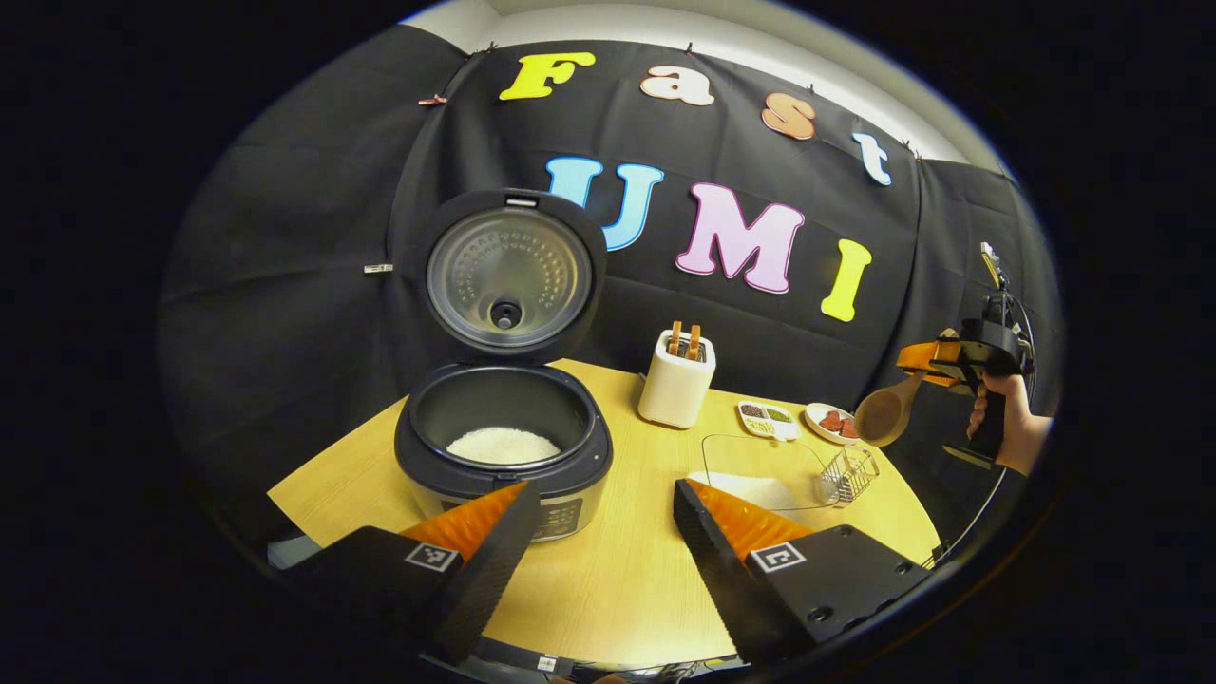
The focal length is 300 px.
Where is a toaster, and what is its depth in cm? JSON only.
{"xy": [676, 380], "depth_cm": 56.1}
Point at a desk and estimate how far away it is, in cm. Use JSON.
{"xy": [618, 569], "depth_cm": 27.1}
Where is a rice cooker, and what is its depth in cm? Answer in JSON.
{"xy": [503, 456], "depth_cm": 36.4}
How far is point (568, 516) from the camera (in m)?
0.252
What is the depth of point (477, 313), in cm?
37.7
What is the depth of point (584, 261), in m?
0.357
